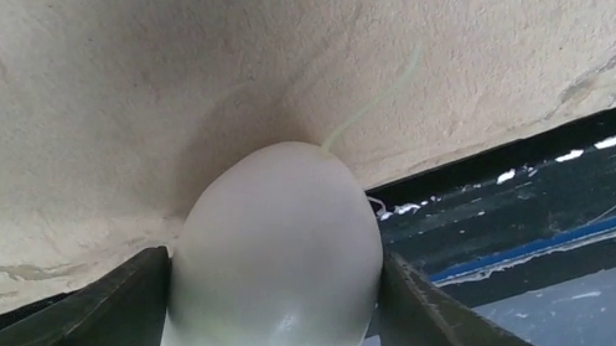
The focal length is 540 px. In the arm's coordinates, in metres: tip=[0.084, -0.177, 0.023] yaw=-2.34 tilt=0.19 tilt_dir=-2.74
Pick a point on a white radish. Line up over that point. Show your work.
White radish: at (269, 292)
Spot straight below the gripper: (273, 258)
Error right in the image ≈ -0.003 m
Error up in the image ≈ 0.021 m (as if seen from straight overhead; perspective puts the point's pixel below the landing spot)
Image right, in the arm's axes = (cos(yaw), sin(yaw)) = (cos(-2.34), sin(-2.34)) = (-0.696, -0.718)
Image up, in the arm's axes = (-sin(yaw), cos(yaw)) = (0.718, -0.696)
Move = error right × image right + error up × image up = -0.003 × (-0.696, -0.718) + 0.021 × (0.718, -0.696) = (0.017, -0.012) m
New position = tip + move = (0.084, -0.177) + (0.017, -0.012) = (0.101, -0.189) m
Length of the move = √(0.017² + (-0.012)²) = 0.021 m
Lined up to begin with (within 0.02 m)? 0.021 ≥ 0.02, so no
